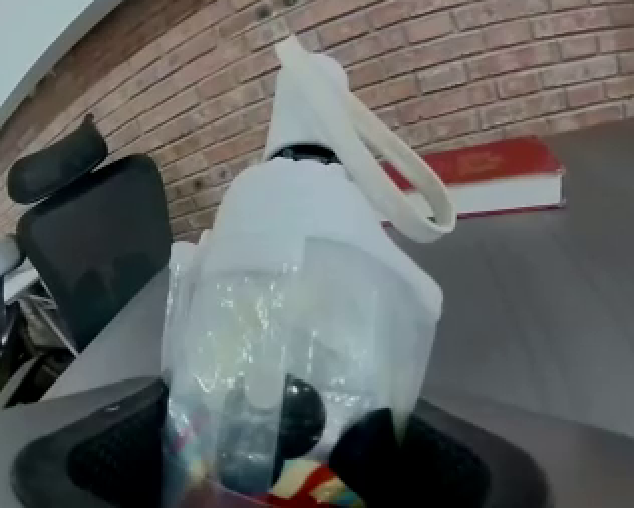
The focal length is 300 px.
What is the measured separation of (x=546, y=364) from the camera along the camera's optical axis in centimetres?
20.4

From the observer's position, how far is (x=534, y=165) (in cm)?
35.2

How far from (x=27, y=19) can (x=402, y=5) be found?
1.093m

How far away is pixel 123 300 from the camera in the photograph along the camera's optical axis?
0.789m

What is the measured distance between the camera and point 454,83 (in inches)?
24.82

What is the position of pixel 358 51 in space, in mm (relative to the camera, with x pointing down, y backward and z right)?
(-474, -628, 108)

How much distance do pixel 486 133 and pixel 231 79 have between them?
2.193ft

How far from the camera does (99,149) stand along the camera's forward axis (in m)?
0.636

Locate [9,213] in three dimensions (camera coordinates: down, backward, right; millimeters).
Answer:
(-195, -1173, -1698)

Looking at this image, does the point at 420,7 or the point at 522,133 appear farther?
the point at 522,133

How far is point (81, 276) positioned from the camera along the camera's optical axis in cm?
75.1

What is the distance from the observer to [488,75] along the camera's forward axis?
60.5cm

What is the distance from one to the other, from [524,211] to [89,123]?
0.952 m

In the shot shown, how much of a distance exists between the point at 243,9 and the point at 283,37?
0.427 feet

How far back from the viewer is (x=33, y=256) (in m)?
0.707

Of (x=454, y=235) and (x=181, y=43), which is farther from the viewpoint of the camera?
(x=181, y=43)

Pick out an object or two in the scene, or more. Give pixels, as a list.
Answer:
- folded umbrella (301,306)
